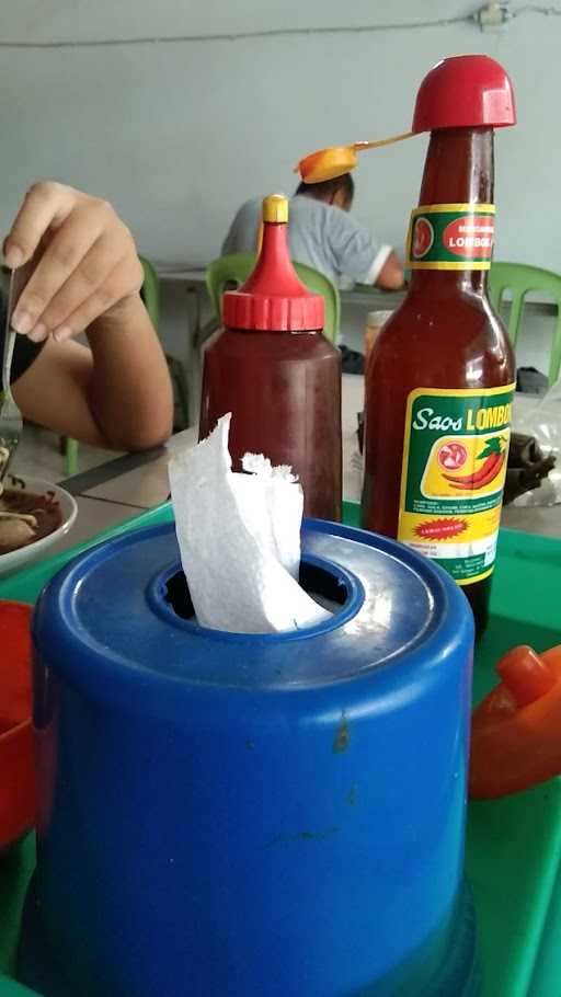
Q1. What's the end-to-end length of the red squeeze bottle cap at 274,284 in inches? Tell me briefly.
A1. Around 2.7 inches long.

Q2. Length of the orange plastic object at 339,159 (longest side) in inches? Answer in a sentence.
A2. It measures roughly 2.5 inches.

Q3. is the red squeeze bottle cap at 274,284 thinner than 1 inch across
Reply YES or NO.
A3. NO

